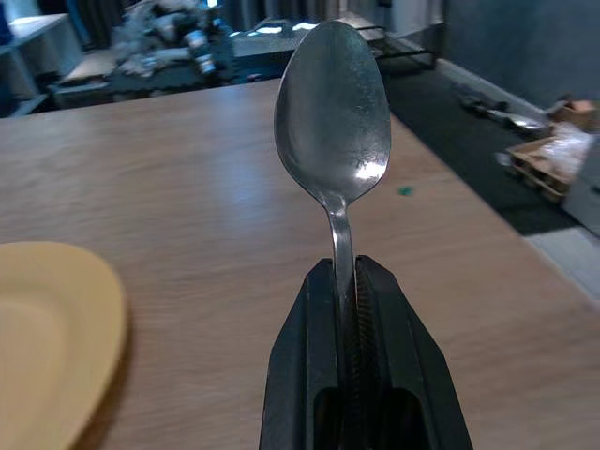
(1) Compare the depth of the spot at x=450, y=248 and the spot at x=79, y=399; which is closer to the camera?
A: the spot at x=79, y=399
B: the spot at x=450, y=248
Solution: A
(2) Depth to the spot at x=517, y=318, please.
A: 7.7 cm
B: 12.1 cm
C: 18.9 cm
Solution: C
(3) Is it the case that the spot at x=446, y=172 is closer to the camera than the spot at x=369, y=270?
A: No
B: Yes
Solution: A
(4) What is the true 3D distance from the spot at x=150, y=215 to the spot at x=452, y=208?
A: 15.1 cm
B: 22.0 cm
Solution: B
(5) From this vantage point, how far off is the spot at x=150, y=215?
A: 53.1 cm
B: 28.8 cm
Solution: B
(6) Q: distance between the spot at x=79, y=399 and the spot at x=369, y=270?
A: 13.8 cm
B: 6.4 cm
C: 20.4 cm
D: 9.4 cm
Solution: A
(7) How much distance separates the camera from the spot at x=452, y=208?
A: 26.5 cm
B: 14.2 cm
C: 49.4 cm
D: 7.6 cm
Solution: A
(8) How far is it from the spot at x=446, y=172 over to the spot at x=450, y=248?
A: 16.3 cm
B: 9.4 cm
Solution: B
